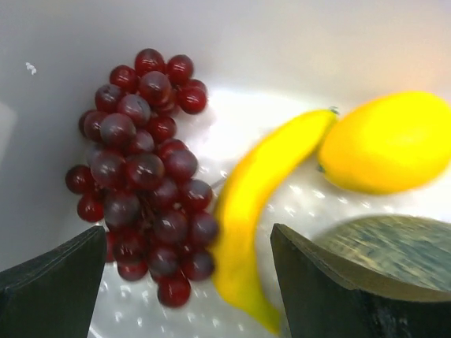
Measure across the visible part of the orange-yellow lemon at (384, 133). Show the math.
Real size ≈ 6.3 cm
Edges: (384, 96), (384, 193)
Size in pixels = 193 − 96 = 97 px
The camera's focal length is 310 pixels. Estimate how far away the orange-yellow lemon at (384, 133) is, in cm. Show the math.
Distance = focal length × real size ÷ size in pixels = 310 × 6.3 ÷ 97 = 20.1 cm
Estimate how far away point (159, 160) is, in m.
0.178
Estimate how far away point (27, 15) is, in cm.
13.4
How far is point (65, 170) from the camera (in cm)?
20.4
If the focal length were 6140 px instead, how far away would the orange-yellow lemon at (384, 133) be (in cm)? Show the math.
Distance = focal length × real size ÷ size in pixels = 6140 × 6.3 ÷ 97 = 398.8 cm
